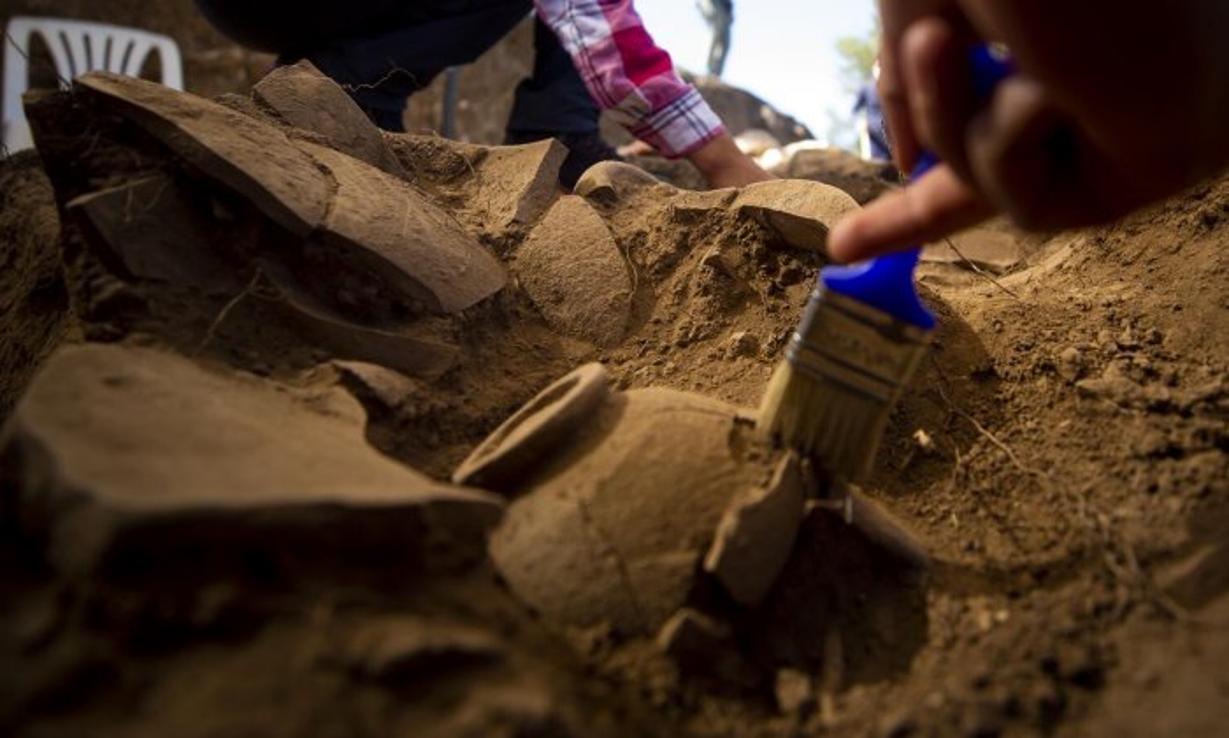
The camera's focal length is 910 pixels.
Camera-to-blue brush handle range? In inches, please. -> 13.7
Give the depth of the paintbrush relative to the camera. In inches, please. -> 13.4
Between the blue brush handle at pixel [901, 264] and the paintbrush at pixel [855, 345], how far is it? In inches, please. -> 1.4
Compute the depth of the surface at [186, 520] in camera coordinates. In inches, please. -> 10.2
